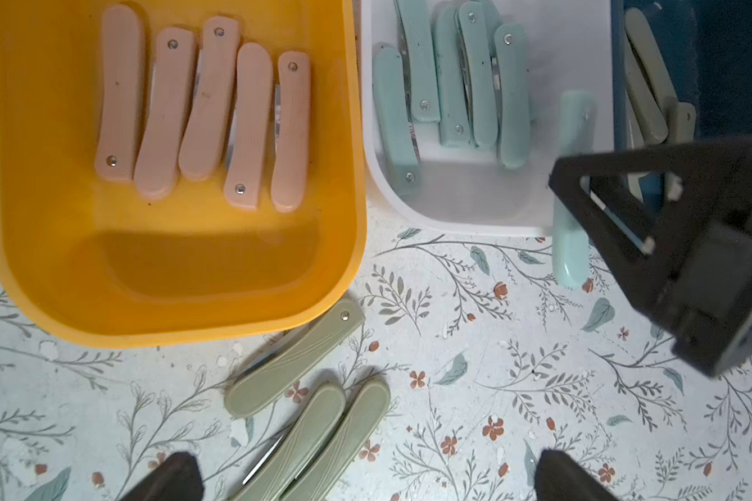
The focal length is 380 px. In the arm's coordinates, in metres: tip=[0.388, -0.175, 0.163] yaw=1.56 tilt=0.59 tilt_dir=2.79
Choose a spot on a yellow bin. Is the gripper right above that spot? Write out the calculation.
Yellow bin: pixel (120, 271)
Where the gripper would land: (326, 362)
Error right in the image ≈ -0.123 m
Error up in the image ≈ 0.056 m
Image right, in the arm's axes = (cos(yaw), sin(yaw)) = (cos(1.56), sin(1.56)) = (0.011, 1.000)
Image up, in the arm's axes = (-sin(yaw), cos(yaw)) = (-1.000, 0.011)
Move = error right × image right + error up × image up = -0.123 × (0.011, 1.000) + 0.056 × (-1.000, 0.011) = (-0.057, -0.122) m
Target = tip + move = (0.388, -0.175) + (-0.057, -0.122) = (0.331, -0.297) m
Length of the move = √((-0.057)² + (-0.122)²) = 0.135 m
Lined up (within 0.02 m)? 0.135 ≥ 0.02, so no
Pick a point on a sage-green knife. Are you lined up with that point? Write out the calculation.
Sage-green knife: pixel (266, 379)
Where the gripper would land: (326, 362)
Error right in the image ≈ -0.038 m
Error up in the image ≈ -0.007 m
Image right, in the arm's axes = (cos(yaw), sin(yaw)) = (cos(1.56), sin(1.56)) = (0.011, 1.000)
Image up, in the arm's axes = (-sin(yaw), cos(yaw)) = (-1.000, 0.011)
Move = error right × image right + error up × image up = -0.038 × (0.011, 1.000) + (-0.007) × (-1.000, 0.011) = (0.007, -0.038) m
Target = tip + move = (0.388, -0.175) + (0.007, -0.038) = (0.395, -0.213) m
Length of the move = √(0.007² + (-0.038)²) = 0.039 m
Lined up (within 0.02 m)? 0.039 ≥ 0.02, so no
